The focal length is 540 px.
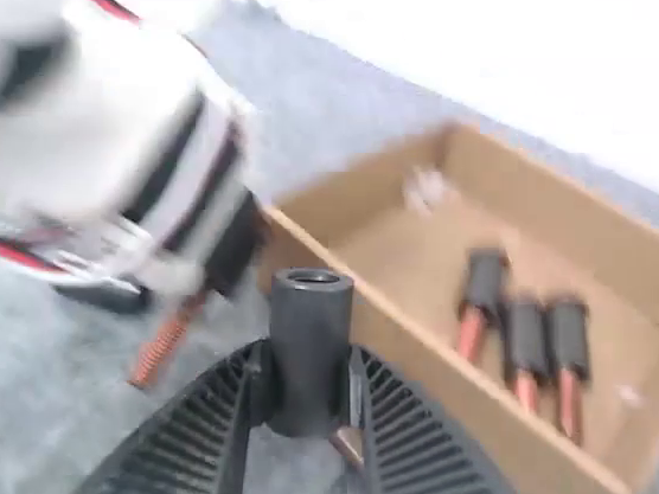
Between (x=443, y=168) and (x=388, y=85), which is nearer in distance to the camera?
(x=443, y=168)

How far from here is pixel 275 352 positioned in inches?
4.76

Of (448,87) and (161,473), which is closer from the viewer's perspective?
(161,473)

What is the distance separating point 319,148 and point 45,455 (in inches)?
8.60

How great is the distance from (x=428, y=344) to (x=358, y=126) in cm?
21.1

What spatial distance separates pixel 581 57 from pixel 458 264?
183 millimetres

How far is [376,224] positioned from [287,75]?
0.541ft

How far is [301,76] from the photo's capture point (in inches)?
15.36

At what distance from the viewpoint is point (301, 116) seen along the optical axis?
0.350 m

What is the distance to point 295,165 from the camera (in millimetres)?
310

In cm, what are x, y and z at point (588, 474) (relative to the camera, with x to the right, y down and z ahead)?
(7.1, 6.2, 15.0)

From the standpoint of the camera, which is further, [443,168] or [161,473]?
[443,168]

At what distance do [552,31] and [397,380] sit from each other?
1.054 ft

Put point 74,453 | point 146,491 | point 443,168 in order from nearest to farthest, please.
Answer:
1. point 146,491
2. point 74,453
3. point 443,168

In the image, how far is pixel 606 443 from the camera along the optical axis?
20.9 cm

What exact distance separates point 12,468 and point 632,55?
1.248 feet

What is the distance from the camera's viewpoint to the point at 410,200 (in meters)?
0.298

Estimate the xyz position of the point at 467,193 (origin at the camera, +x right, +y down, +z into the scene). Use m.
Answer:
(0.079, -0.031, 0.311)

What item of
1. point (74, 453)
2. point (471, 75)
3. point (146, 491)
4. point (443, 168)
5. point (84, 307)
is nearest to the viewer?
point (146, 491)

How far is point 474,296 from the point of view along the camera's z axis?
0.232 m

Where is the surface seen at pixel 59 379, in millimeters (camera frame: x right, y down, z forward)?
(-94, 46, 187)

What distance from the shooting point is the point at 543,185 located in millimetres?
278

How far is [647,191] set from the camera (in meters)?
0.361
